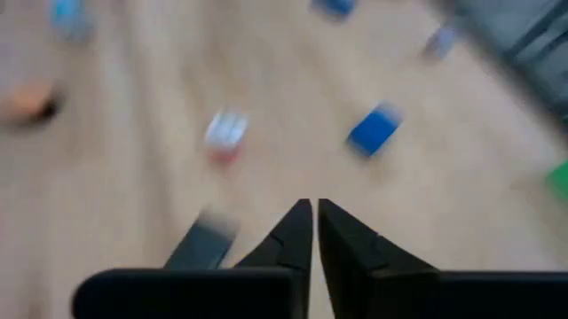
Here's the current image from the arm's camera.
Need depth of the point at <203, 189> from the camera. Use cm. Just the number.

26.3

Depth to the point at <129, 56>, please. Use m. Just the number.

0.316

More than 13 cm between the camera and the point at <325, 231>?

No.

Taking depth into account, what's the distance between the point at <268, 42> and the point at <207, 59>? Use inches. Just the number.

3.6

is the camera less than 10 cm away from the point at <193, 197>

No.

